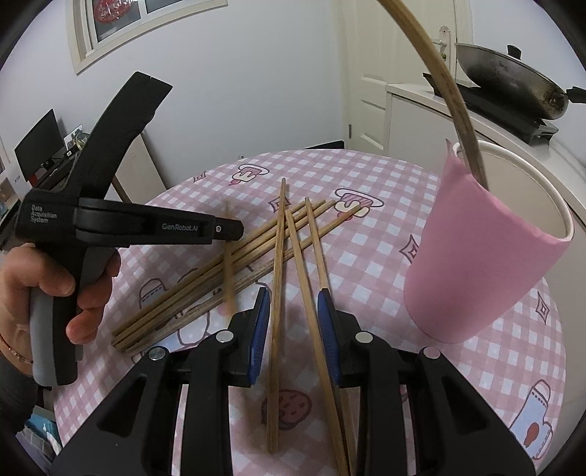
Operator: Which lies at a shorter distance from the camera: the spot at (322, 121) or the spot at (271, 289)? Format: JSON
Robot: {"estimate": "spot at (271, 289)"}
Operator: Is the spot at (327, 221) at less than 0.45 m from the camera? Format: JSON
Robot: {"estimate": true}
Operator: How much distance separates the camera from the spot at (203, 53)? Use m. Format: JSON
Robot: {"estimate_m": 0.911}
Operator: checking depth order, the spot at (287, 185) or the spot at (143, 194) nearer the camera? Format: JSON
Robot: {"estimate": "spot at (287, 185)"}
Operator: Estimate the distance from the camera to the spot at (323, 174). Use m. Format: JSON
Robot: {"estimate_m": 0.267}
